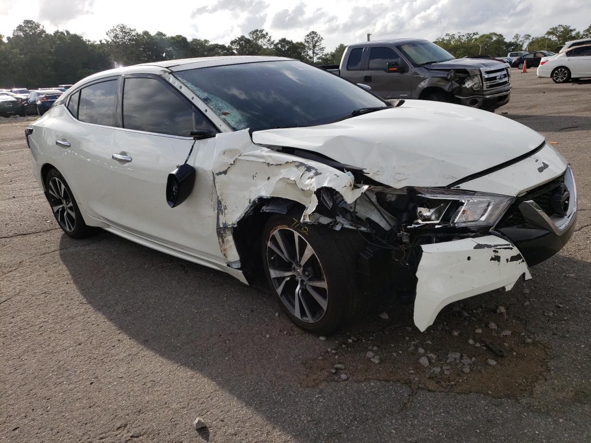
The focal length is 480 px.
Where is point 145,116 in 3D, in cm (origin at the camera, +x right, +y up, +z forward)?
(-117, 82, 377)

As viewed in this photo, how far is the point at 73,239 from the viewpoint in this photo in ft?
17.0

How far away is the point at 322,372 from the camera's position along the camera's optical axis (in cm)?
273

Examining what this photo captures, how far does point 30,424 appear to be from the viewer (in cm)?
261

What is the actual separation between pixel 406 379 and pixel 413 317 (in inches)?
15.2

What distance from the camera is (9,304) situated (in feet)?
12.9

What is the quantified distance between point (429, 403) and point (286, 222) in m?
1.23

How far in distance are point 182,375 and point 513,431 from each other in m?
1.78

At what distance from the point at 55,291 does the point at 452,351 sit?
319 centimetres

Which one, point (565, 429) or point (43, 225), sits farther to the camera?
point (43, 225)

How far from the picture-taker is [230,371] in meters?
2.84

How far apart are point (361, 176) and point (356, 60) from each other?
9.70 meters

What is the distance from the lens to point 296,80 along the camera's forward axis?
12.8ft

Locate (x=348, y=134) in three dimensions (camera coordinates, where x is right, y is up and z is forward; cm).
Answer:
(31, 50, 280)

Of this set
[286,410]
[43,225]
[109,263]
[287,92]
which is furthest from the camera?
[43,225]

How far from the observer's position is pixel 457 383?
2.54 meters

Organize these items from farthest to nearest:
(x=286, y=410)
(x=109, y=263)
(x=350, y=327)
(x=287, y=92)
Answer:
(x=109, y=263)
(x=287, y=92)
(x=350, y=327)
(x=286, y=410)

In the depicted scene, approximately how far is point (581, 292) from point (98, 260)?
4033mm

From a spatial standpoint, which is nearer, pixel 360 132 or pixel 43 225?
pixel 360 132

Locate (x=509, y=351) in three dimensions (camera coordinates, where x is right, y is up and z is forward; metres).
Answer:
(1.21, -0.74, 2.73)

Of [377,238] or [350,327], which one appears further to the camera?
[350,327]

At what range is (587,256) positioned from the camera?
3.70 metres

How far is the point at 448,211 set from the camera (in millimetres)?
2469
